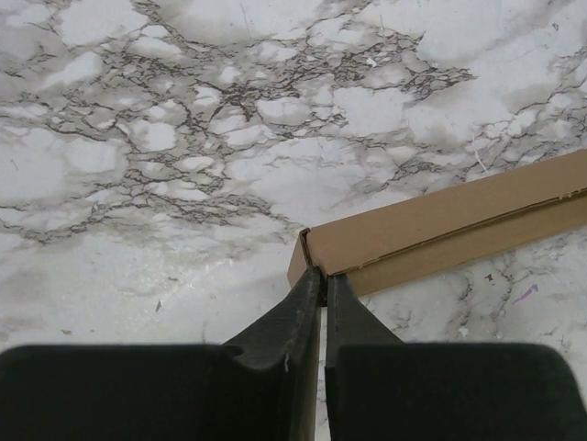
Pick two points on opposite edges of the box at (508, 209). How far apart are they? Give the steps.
Physical span ≈ 3.6 cm
Edges: (498, 175), (519, 245)
Apparent span = sqrt((519 - 498)^2 + (245 - 175)^2) = 73 px
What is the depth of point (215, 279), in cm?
27.0
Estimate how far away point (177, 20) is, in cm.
29.4
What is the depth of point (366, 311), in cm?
9.9
